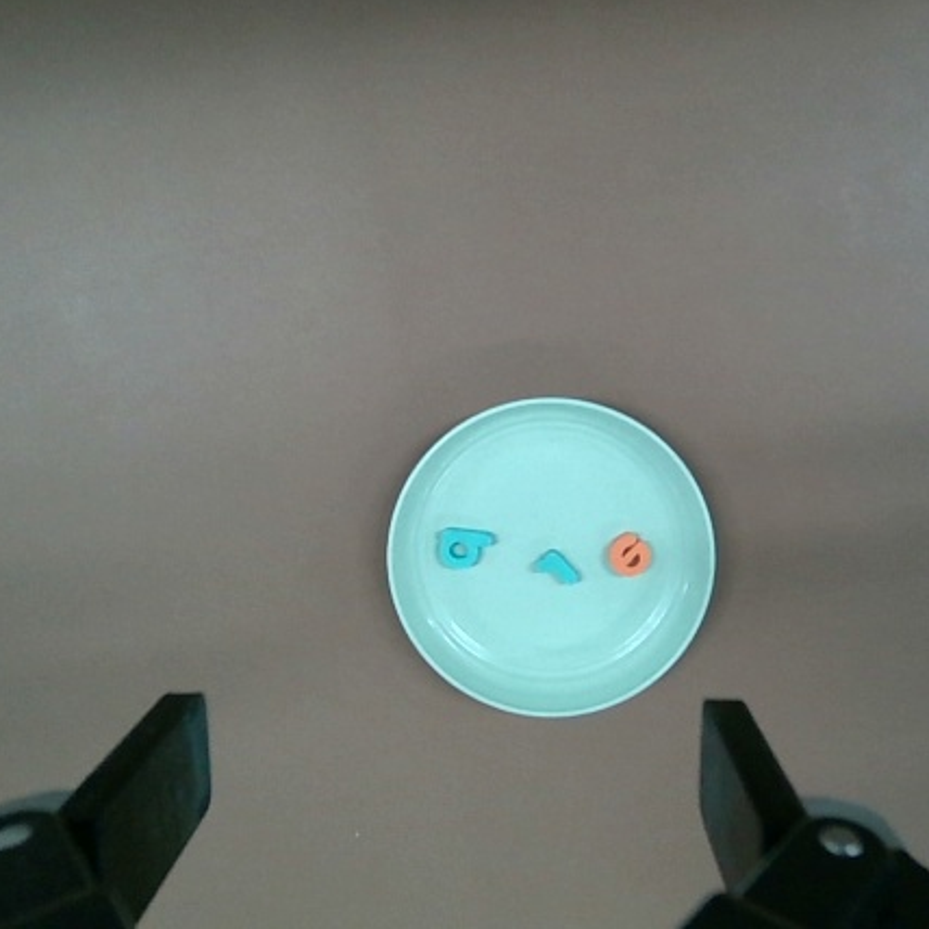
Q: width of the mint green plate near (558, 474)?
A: 19.8 cm
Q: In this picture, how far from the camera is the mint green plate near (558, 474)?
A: 52.8 cm
